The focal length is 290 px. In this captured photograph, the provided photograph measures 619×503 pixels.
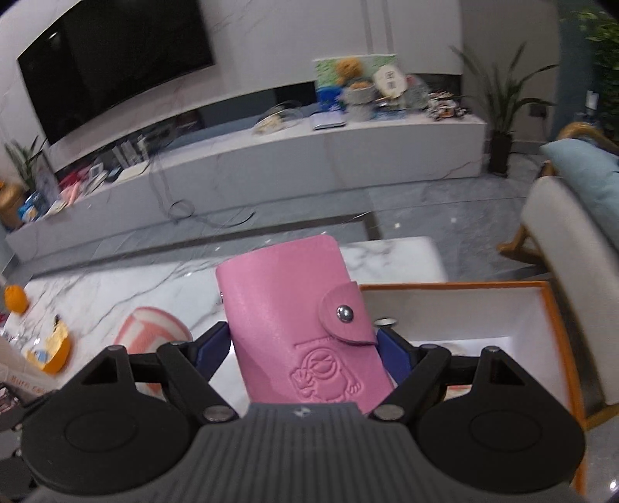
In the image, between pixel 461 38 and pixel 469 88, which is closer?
pixel 461 38

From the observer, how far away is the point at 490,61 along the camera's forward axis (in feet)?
3.175

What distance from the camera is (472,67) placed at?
39.08 inches

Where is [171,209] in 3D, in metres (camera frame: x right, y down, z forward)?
(-0.696, -0.264, 1.371)

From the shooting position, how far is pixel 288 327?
123mm

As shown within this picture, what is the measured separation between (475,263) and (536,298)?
75.1cm

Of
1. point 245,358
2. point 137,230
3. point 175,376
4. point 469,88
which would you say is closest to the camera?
point 175,376

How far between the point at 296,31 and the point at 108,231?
58.75 inches

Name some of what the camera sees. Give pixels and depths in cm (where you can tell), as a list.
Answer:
- dark television (115, 65): 92.4 cm
- yellow packet (53, 344)
- teddy bear (350, 69): 105.7 cm

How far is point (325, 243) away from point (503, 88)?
5.086ft

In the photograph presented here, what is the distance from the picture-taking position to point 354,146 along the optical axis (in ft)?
3.858

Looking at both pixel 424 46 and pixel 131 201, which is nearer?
pixel 424 46

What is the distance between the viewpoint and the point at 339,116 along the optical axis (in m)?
1.215

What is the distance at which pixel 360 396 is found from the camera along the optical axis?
0.113m

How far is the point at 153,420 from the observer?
0.050 m

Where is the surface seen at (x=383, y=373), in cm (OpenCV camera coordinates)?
(3.5, 5.1, 12.0)

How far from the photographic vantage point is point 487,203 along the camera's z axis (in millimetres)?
1104

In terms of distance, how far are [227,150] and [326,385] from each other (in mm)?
1252
